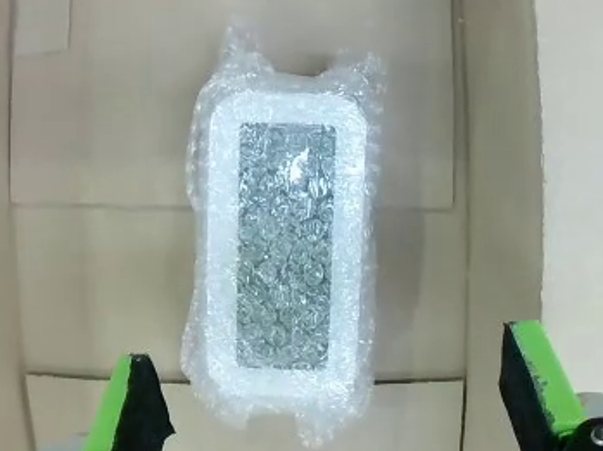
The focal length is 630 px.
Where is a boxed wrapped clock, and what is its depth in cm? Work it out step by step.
Position in the image: (287, 254)
Opposite edges: (276, 412), (286, 75)
Apparent span = √((286 - 276)² + (412 - 75)²) = 337 px
Physical span ≈ 15.1 cm
Depth = focal length · physical span / apparent span = 630 · 15.1 / 337 = 28.2 cm
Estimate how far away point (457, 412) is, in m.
0.308
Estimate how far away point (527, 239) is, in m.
0.222
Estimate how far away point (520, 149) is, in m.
0.226
